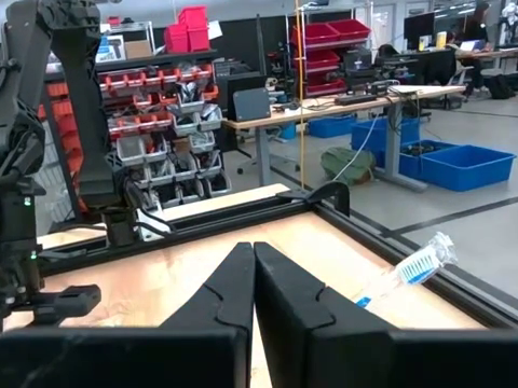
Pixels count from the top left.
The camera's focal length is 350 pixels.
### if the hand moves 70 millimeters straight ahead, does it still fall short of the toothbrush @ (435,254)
yep

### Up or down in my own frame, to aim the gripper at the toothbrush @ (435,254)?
down

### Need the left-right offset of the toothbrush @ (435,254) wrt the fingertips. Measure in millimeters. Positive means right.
140

